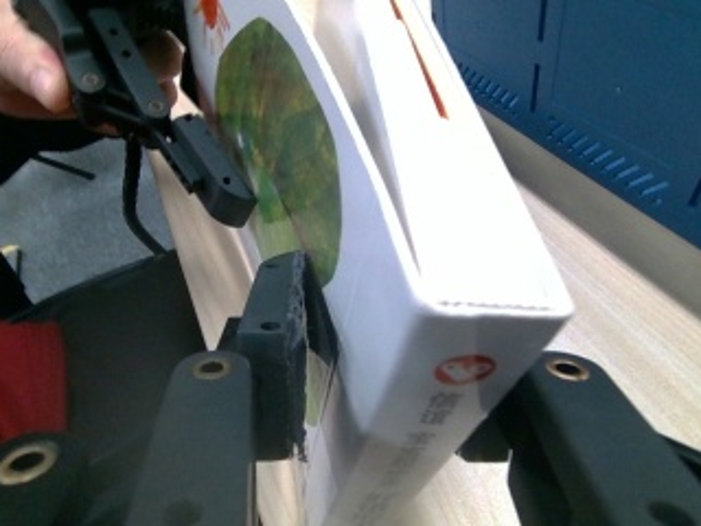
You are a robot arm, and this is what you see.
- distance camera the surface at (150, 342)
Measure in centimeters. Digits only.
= 30.0
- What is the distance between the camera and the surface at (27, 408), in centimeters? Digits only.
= 26.0
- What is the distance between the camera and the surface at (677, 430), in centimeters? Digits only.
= 15.0
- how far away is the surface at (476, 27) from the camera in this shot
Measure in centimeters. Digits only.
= 24.2
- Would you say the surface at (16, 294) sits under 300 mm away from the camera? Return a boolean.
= false
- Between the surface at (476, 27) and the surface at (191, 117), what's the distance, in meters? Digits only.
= 0.157
